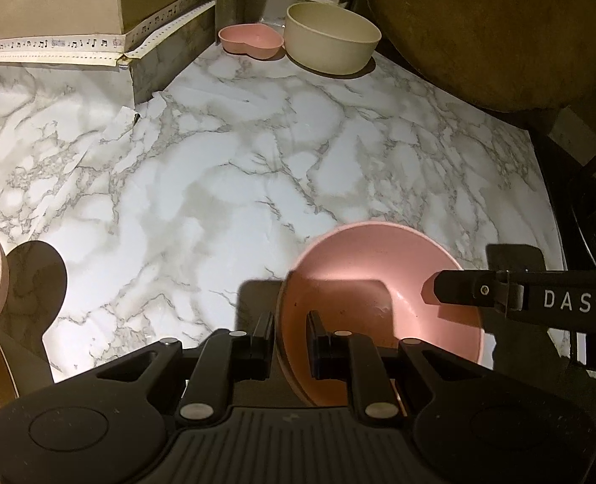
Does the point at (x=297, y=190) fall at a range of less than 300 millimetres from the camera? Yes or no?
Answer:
yes
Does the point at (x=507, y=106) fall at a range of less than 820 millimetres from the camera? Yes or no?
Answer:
yes
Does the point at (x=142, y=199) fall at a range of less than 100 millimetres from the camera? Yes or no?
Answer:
no
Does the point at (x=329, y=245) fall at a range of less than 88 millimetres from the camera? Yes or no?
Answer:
no
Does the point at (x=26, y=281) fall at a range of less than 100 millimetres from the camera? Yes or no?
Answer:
no
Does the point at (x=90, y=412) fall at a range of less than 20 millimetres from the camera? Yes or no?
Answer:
no
